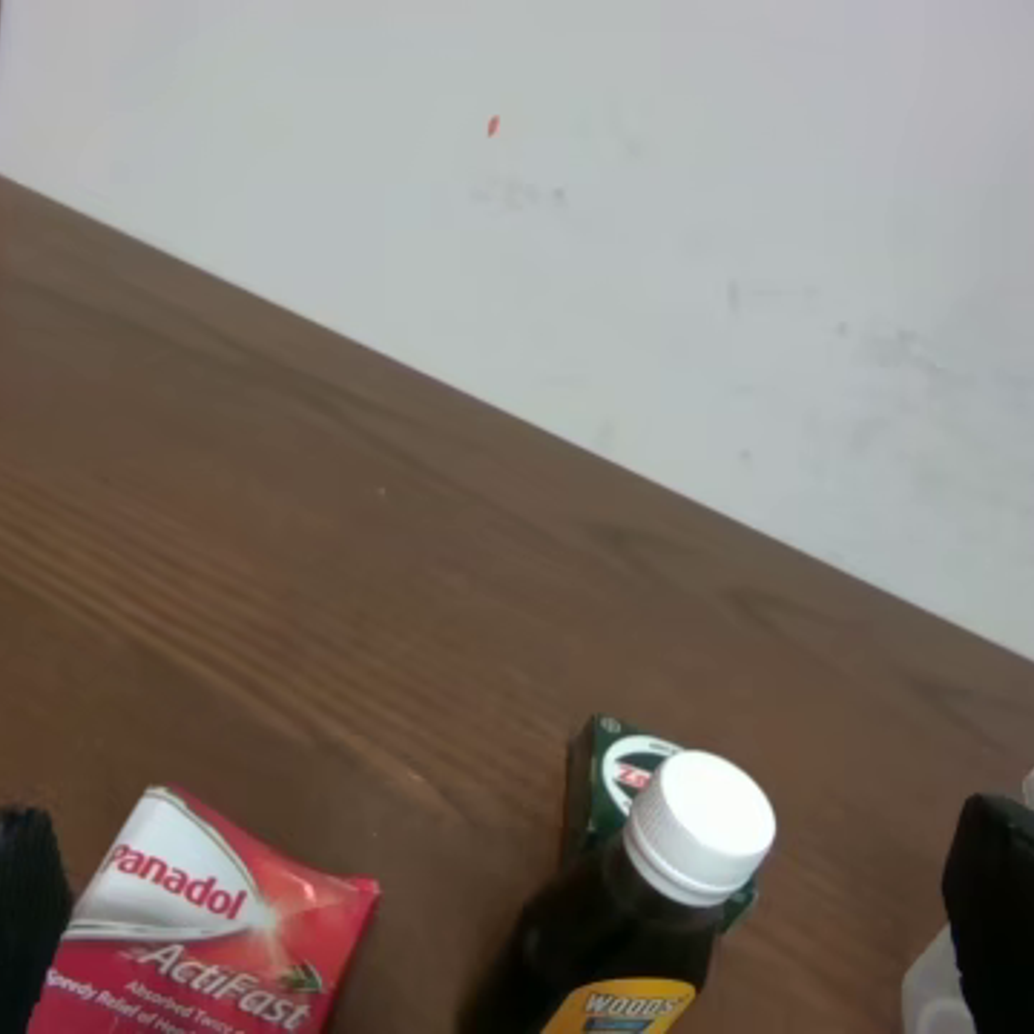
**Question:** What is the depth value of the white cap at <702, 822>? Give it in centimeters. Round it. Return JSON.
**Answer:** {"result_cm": 20}

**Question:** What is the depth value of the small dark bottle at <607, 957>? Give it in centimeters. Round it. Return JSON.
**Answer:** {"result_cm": 22}

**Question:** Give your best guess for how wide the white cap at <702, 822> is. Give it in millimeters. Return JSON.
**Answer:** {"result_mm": 28}

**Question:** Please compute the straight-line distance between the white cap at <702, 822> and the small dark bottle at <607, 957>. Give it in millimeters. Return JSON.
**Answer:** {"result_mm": 42}

